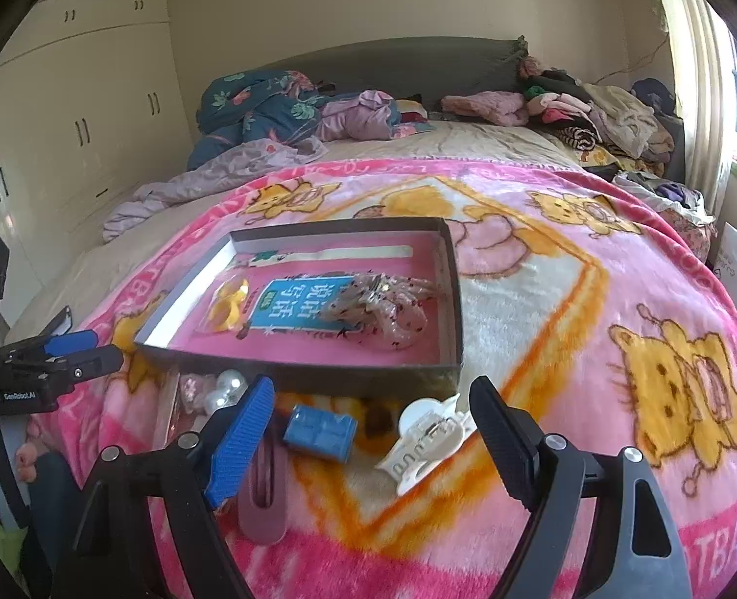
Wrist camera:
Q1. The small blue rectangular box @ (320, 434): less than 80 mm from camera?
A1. No

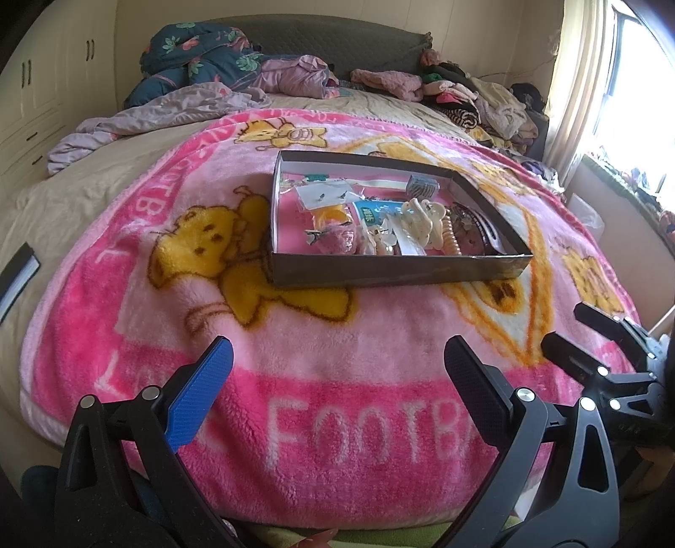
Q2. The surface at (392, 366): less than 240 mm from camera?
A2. Yes

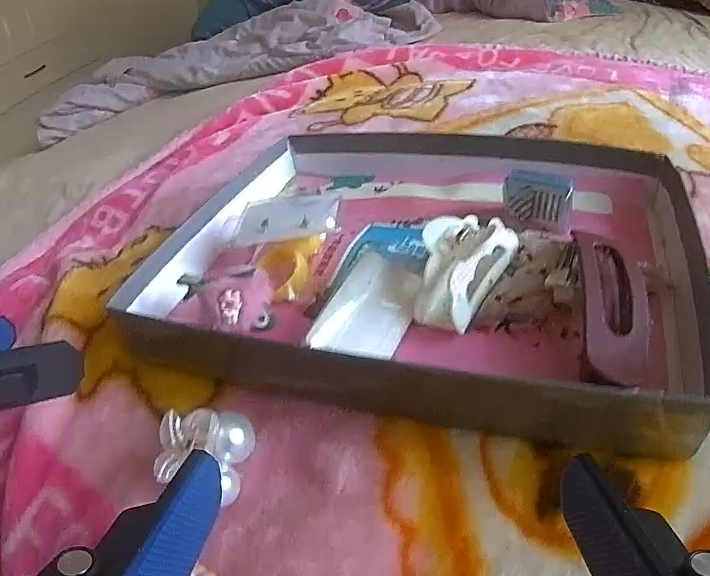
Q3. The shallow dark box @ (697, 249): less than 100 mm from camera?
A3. No

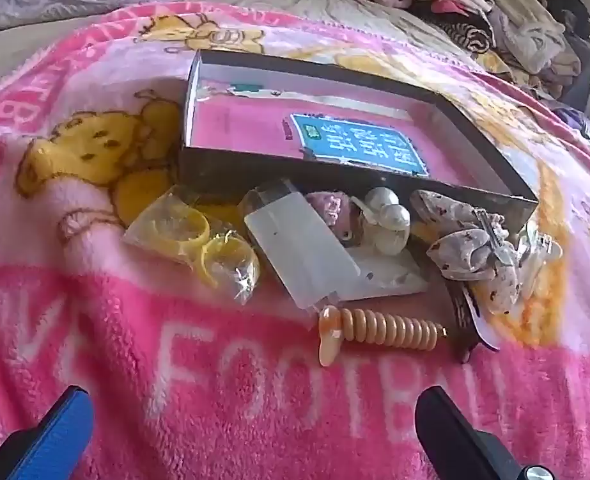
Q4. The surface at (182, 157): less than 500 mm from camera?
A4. Yes

